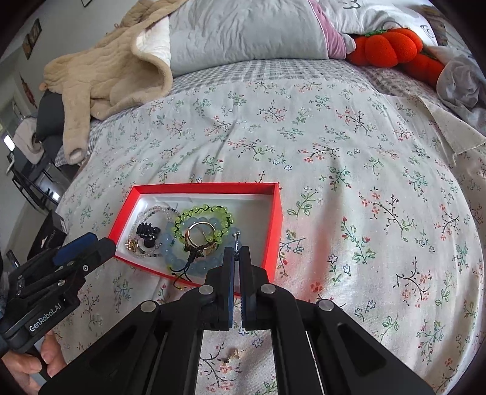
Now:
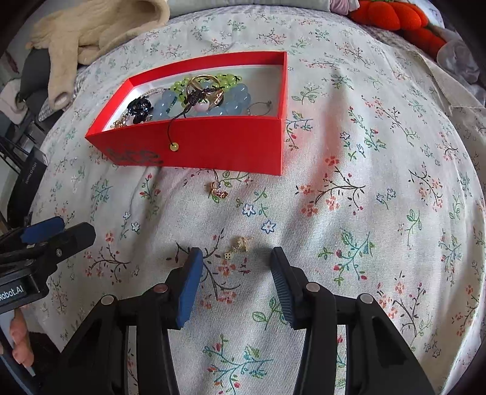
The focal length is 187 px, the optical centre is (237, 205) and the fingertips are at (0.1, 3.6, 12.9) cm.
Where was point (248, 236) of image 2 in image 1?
[242, 348]
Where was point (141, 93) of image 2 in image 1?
[148, 205]
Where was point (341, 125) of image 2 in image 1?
[331, 245]
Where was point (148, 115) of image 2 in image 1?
[156, 240]
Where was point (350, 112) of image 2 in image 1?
[343, 226]
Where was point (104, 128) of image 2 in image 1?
[119, 242]
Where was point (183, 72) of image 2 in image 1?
[183, 193]
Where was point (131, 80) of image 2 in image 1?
[137, 188]
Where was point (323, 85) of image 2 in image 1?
[320, 188]
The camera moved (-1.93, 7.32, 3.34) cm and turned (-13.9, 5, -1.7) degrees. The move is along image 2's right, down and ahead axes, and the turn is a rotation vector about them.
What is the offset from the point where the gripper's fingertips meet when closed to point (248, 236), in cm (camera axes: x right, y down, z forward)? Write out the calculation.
In image 1: (242, 348)
Lens distortion: too large to triangulate
Depth by eye ~ 12.6 cm
Right of the camera = (x - centre x) * depth / focal length = (248 - 237) * 12.6 / 187 = 0.7 cm
Down from the camera = (y - centre y) * depth / focal length = (236 - 205) * 12.6 / 187 = 2.1 cm
Offset = (right, down, depth) - fingertips = (0.7, 2.1, 12.6) - (0.1, 3.6, 12.9) = (0.6, -1.5, -0.3) cm
Is that point where the fingertips would close? maybe
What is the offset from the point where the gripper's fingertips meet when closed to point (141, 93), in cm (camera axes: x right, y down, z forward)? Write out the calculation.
In image 1: (148, 205)
Lens distortion: too large to triangulate
Depth by eye ~ 16.5 cm
Right of the camera ~ -11.0 cm
Down from the camera ~ -12.8 cm
Offset = (right, down, depth) - fingertips = (-11.0, -12.8, 16.5) - (0.1, 3.6, 12.9) = (-11.1, -16.4, 3.6) cm
Is that point where the fingertips would close? no
